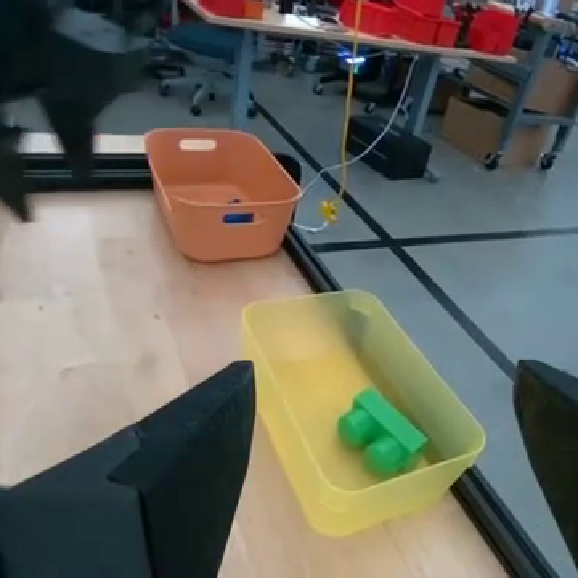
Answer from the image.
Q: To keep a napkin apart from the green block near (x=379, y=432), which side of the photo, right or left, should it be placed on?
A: left
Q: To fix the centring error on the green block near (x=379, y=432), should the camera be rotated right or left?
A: right
